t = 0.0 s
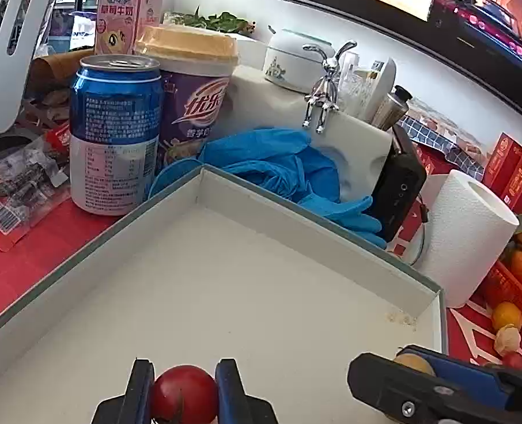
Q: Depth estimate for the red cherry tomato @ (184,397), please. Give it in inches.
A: 3.6 inches.
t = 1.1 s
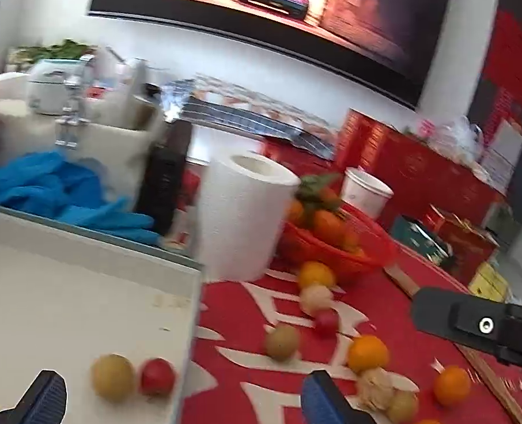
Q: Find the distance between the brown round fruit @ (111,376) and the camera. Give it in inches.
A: 6.1 inches.
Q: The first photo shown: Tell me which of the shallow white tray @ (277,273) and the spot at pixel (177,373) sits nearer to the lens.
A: The spot at pixel (177,373).
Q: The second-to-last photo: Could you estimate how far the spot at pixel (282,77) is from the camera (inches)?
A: 11.3 inches.
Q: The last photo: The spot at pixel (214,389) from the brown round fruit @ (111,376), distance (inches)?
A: 2.9 inches.
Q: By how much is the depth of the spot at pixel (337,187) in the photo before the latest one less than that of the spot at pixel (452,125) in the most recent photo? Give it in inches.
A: 50.5 inches.
